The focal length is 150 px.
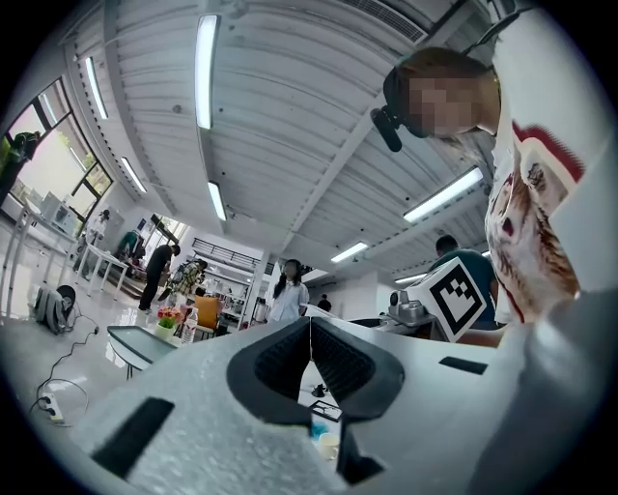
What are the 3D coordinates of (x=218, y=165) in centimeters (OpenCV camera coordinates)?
(-160.9, -143.6, 213.3)

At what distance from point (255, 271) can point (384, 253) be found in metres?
3.783

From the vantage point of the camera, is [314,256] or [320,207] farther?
[314,256]

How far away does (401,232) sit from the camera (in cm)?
288.8

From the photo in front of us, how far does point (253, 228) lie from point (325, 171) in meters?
2.757

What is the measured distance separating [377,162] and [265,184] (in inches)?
73.35

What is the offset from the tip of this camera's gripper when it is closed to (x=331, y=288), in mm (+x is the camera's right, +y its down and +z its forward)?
(968, 1815, 6267)

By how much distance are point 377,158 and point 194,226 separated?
588.0 cm

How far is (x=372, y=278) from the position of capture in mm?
4893

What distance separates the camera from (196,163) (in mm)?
2094

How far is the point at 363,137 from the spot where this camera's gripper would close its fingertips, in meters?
1.859

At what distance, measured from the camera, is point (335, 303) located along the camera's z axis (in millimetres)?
5876

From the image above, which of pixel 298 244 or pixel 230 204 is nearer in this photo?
pixel 230 204

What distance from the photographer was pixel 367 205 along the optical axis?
2.447 meters

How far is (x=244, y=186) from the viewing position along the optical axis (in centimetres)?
253.5

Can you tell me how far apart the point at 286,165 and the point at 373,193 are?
1.447m

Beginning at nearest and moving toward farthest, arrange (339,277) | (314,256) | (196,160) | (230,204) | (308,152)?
(308,152)
(196,160)
(230,204)
(314,256)
(339,277)

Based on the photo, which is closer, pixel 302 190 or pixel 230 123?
pixel 230 123

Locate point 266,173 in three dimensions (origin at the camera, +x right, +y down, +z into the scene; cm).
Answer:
(-72.9, -122.3, 221.9)

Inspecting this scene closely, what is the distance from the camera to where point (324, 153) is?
176.0 centimetres

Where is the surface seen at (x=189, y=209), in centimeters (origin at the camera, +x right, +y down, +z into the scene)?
(-353.8, -111.4, 351.4)

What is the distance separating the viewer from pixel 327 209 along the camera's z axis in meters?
2.750

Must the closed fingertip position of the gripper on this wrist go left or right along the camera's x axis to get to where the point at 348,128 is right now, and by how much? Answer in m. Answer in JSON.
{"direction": "right", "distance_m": 0.438}

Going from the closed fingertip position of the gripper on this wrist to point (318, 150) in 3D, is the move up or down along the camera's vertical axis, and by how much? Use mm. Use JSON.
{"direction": "up", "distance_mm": 1347}

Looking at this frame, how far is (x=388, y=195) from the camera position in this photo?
2.155 meters

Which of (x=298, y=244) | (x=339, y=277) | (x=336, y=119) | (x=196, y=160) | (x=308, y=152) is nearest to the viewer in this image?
(x=336, y=119)

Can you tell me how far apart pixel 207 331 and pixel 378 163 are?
3340 mm
